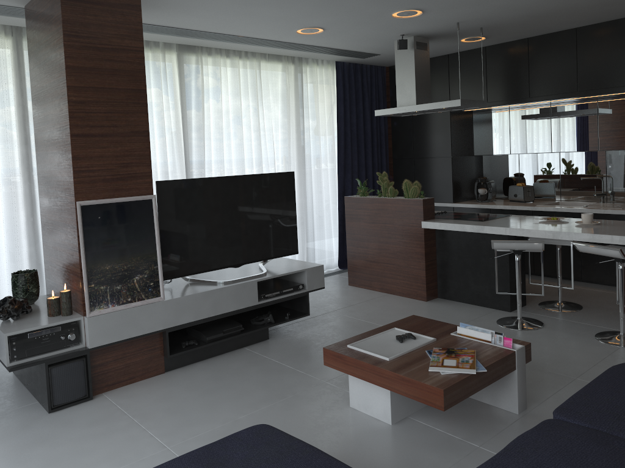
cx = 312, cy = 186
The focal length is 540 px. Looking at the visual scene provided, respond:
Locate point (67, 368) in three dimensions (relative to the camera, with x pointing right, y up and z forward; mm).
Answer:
(-1438, -1072, 3164)

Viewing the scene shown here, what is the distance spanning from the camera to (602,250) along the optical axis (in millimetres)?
3666

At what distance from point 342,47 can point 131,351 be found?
3.73m

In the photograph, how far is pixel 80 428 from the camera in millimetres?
2910

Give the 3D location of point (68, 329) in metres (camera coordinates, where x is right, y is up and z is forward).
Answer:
(-1.46, -0.86, 3.23)

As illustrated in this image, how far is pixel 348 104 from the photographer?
670 cm

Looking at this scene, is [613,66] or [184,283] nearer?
[184,283]

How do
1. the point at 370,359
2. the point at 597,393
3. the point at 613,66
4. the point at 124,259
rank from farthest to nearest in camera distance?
the point at 613,66 → the point at 124,259 → the point at 370,359 → the point at 597,393

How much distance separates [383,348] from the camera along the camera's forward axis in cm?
292

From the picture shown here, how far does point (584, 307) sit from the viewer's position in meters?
4.63

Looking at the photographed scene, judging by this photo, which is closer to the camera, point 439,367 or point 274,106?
point 439,367

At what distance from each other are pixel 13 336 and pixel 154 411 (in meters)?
0.90

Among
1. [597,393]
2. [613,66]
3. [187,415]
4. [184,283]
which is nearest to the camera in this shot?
[597,393]

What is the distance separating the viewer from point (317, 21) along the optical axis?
458cm

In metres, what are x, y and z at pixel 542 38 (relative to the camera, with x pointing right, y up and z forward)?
(2.38, 1.53, 5.56)

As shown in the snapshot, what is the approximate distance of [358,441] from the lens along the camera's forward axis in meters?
2.64

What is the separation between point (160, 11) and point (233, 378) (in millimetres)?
2702

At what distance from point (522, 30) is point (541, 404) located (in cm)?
372

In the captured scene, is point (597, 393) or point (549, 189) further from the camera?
point (549, 189)

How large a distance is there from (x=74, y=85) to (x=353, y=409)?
2486 mm

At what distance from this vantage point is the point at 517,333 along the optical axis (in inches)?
160

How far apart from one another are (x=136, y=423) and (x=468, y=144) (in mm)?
5112

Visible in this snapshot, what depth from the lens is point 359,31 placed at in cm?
502
